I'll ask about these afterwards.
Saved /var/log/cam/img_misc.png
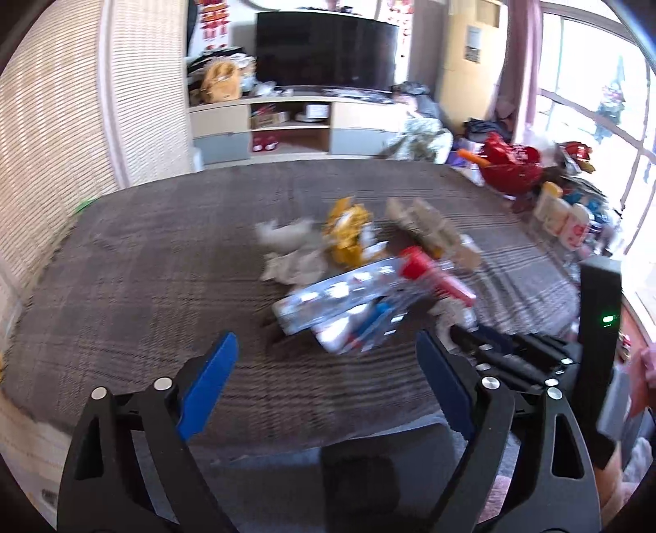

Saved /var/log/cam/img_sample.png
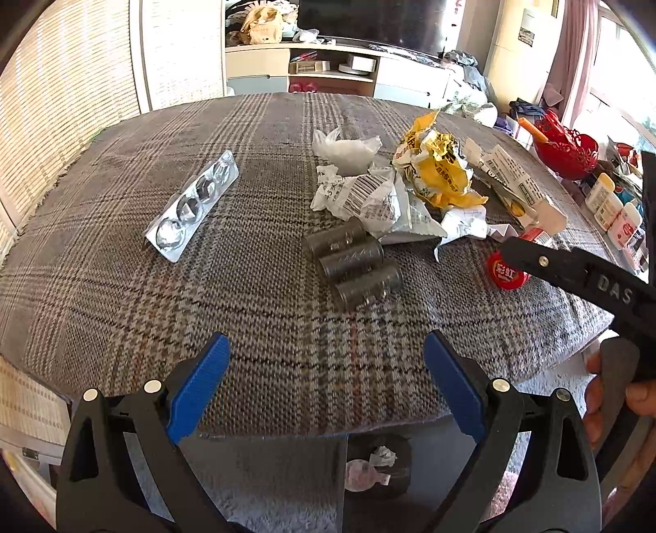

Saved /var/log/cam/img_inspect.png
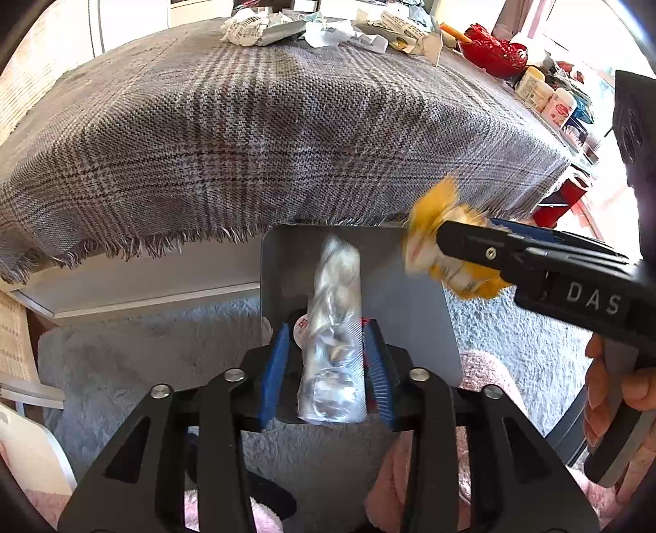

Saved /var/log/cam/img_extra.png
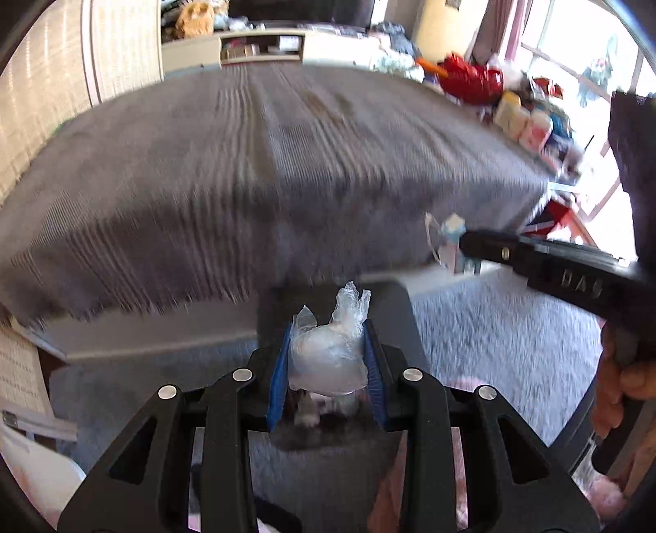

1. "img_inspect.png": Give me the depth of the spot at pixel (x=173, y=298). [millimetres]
Roughly 376 millimetres.
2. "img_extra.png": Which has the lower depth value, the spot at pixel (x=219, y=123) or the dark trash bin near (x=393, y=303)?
The spot at pixel (x=219, y=123) is closest.
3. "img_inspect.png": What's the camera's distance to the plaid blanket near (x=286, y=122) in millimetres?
Its depth is about 146 millimetres.
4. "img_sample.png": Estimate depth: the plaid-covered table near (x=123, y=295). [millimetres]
It's roughly 129 millimetres from the lens.
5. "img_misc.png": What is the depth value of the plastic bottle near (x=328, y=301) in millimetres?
183 millimetres from the camera.
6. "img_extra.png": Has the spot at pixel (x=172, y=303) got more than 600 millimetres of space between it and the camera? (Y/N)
N
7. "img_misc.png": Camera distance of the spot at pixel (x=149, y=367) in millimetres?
Somewhere near 178 millimetres.
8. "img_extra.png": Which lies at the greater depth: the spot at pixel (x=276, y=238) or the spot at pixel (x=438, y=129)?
The spot at pixel (x=438, y=129) lies farther out.
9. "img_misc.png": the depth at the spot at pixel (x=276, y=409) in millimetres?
Looks like 171 millimetres.
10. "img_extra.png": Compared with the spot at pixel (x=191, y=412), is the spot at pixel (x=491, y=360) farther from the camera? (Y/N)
Y
